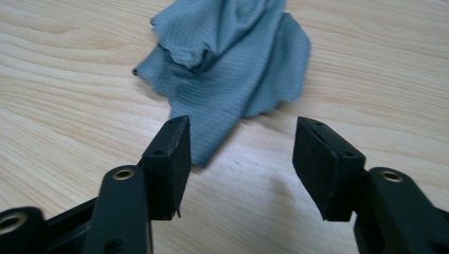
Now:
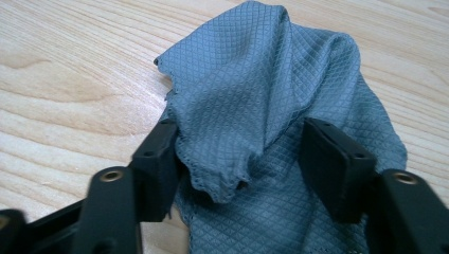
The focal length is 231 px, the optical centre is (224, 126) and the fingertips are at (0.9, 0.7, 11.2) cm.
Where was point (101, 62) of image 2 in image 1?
[114, 27]
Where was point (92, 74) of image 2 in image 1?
[109, 34]
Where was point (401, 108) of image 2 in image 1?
[325, 41]
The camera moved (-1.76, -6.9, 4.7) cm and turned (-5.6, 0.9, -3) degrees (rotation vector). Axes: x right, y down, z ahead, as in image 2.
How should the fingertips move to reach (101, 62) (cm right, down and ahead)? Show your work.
In image 1: (114, 27)
Lens distortion: small
Corrected for the turn = (114, 27) rotated by (5.6, -0.9, 3) degrees = (110, -8)
Disparity in y = -8 − 62 = -70 px
Pixels from centre = -8 − 126 = -134 px
Depth = (focal length × move down − pixels from centre × move ahead) / disparity = (231 × (-6.9) − (-134) × 4.7) / (-70) = (-1593.9 − (-629.8)) / (-70) = -964.1 / (-70) = 13.8 cm
Right of the camera = (x − centre x) × depth / focal length = (101 − 224) × 13.8 / 231 = -7.3 cm
Down from the camera = (y − centre y) × depth / focal length = (62 − 126) × 13.8 / 231 = -3.8 cm
Offset = (right, down, depth) − fingertips = (-7.3, -3.8, 13.8) − (0.9, 0.7, 11.2) = (-8.2, -4.5, 2.6) cm
Would the fingertips close on that exact spot? no
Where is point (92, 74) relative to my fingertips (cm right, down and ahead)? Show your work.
In image 1: (109, 34)
Lens distortion: small
Corrected for the turn = (109, 34) rotated by (5.6, -0.9, 3) degrees = (105, -1)
Disparity in y = -1 − 74 = -75 px
Pixels from centre = -1 − 126 = -127 px
Depth = (focal length × move down − pixels from centre × move ahead) / disparity = (231 × (-6.9) − (-127) × 4.7) / (-75) = (-1593.9 − (-596.9)) / (-75) = -997 / (-75) = 13.3 cm
Right of the camera = (x − centre x) × depth / focal length = (92 − 224) × 13.3 / 231 = -7.6 cm
Down from the camera = (y − centre y) × depth / focal length = (74 − 126) × 13.3 / 231 = -3.0 cm
Offset = (right, down, depth) − fingertips = (-7.6, -3.0, 13.3) − (0.9, 0.7, 11.2) = (-8.5, -3.7, 2.1) cm
Would the fingertips close on that exact spot? no
